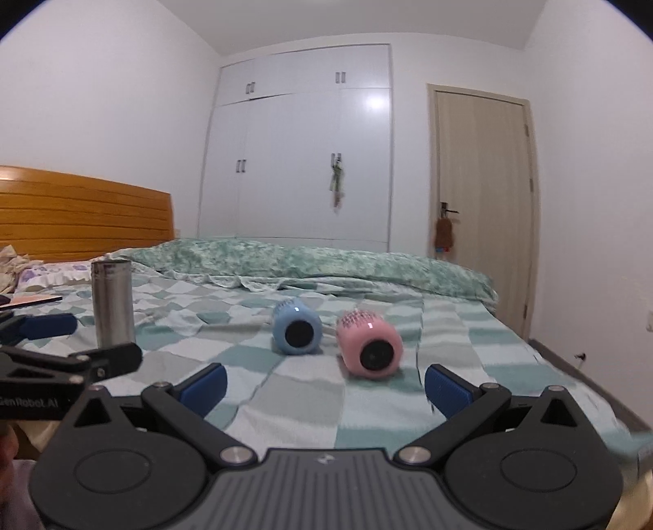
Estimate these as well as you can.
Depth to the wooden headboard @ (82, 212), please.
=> ~125 centimetres
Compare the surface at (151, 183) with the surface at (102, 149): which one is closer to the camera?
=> the surface at (102, 149)
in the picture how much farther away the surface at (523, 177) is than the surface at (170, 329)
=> ~136 centimetres
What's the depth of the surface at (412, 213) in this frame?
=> ~212 centimetres
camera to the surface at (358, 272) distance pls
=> ~108 centimetres
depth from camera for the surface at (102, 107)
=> ~124 centimetres
